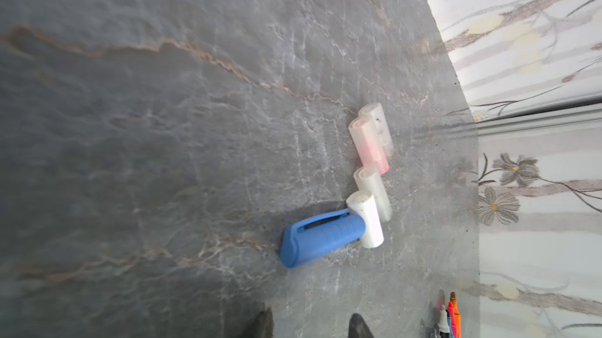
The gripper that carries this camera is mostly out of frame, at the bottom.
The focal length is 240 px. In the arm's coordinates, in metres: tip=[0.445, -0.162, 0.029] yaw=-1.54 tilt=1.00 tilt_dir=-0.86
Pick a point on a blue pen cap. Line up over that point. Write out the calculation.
Blue pen cap: at (313, 237)
Spot straight below the gripper: (282, 313)
Offset right in the image ≈ 0.010 m
Offset up in the image ≈ 0.030 m
Image right, in the arm's axes = (cos(yaw), sin(yaw)) = (cos(-1.54), sin(-1.54)) = (0.031, -1.000)
Image up, in the arm's axes = (-sin(yaw), cos(yaw)) = (1.000, 0.031)
Move = offset right × image right + offset up × image up = 0.010 × (0.031, -1.000) + 0.030 × (1.000, 0.031) = (0.030, -0.009) m
Goal = tip + move = (0.445, -0.162) + (0.030, -0.009) = (0.475, -0.171) m
Length of the move = √(0.030² + (-0.009)²) = 0.031 m
Already lined up (within 0.02 m)? 0.031 ≥ 0.02, so no
